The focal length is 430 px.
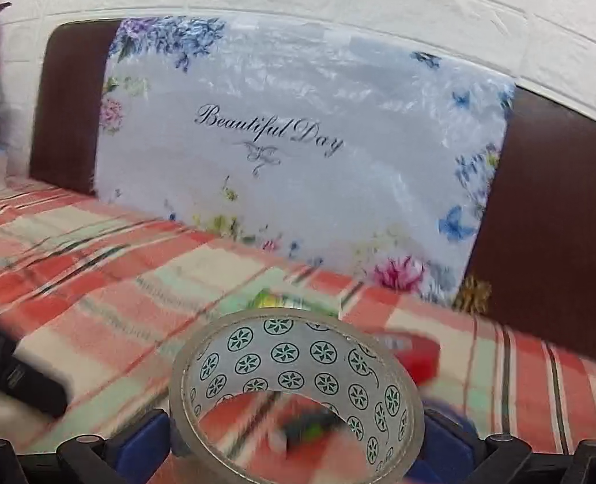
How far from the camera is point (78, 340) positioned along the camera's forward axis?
236mm

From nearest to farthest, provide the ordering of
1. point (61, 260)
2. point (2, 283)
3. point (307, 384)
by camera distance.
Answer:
1. point (307, 384)
2. point (2, 283)
3. point (61, 260)

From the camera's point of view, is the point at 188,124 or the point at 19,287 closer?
the point at 19,287

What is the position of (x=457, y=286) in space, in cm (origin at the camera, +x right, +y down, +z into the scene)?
(16.1, 4.1, 41.0)

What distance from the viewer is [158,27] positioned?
1.493 feet

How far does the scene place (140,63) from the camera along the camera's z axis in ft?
1.53

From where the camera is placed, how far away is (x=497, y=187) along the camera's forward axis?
37.9 cm

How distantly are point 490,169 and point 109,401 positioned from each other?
36.9 cm

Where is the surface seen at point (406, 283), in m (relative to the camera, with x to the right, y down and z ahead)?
(0.111, 0.041, 0.426)

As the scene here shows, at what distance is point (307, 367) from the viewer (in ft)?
0.47

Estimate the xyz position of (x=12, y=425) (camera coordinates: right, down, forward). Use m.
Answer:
(-0.140, 0.083, 0.160)

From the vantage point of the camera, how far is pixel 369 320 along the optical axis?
13.24 inches

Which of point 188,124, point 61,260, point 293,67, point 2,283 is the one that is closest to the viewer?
point 2,283

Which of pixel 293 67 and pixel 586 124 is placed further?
pixel 293 67

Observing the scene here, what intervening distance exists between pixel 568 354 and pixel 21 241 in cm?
53.9

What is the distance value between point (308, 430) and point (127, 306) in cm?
15.9

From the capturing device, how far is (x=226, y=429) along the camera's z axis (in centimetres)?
19.8

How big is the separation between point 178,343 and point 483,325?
279 millimetres

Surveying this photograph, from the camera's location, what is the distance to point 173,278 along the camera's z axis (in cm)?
33.6

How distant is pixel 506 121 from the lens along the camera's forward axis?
365 mm

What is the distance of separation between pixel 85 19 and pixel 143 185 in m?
0.28

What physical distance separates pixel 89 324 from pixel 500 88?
0.40 meters
